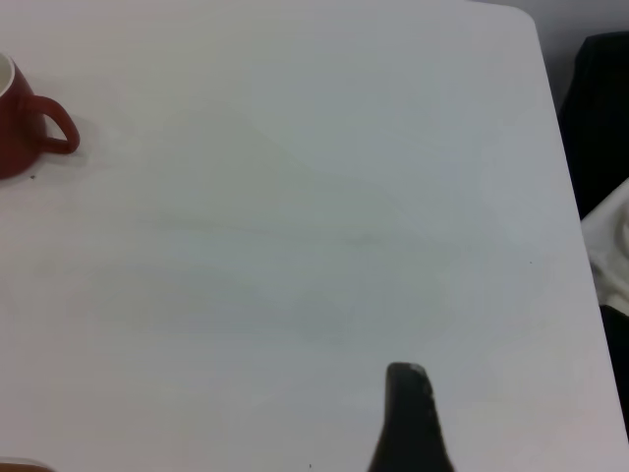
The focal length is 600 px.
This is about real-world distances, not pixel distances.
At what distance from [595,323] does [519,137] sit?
0.657 ft

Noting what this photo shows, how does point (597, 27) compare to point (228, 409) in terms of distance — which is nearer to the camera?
point (228, 409)

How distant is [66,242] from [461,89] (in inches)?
16.31

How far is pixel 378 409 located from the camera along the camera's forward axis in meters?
0.451

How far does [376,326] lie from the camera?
1.587ft

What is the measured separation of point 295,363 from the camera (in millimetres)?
462

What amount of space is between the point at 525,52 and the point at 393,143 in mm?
210

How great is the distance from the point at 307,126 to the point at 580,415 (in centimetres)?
34.5

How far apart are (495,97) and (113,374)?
0.458 metres

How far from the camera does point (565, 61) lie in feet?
2.610

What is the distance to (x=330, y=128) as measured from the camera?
58.5 cm

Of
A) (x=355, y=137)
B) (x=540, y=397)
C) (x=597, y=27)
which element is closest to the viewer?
(x=540, y=397)

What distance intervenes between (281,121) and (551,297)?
294 millimetres

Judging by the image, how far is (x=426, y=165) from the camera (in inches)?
22.53

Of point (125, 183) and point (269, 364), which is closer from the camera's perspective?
point (269, 364)

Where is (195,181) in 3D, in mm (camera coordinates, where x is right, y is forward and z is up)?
(-102, 538, 54)

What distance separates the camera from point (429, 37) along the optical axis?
66.3cm

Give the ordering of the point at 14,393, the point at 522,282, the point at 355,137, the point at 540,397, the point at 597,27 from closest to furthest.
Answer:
the point at 14,393
the point at 540,397
the point at 522,282
the point at 355,137
the point at 597,27

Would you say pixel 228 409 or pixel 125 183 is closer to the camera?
pixel 228 409

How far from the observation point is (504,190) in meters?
0.566

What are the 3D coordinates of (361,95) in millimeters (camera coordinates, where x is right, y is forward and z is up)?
(53, 610, 148)

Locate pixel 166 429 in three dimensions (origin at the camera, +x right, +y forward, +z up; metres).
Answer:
(-0.101, 0.428, -0.134)

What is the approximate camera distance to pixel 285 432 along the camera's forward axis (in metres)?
0.435
